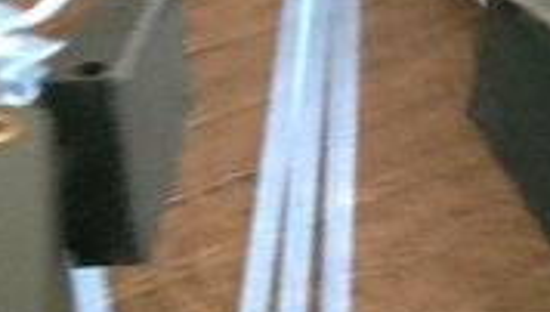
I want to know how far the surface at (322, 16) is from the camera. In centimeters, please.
Looks like 27.1 cm.
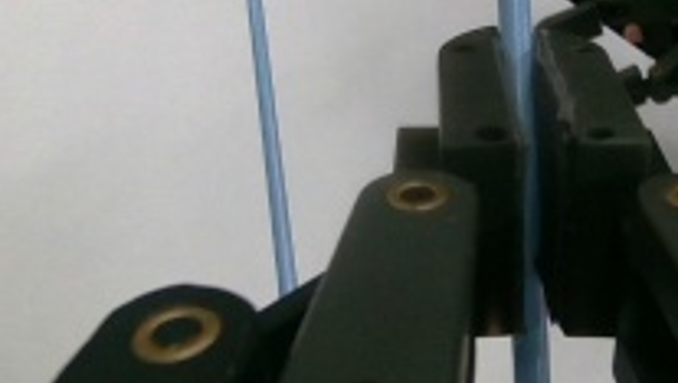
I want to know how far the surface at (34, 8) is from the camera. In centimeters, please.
Looks like 41.9 cm.
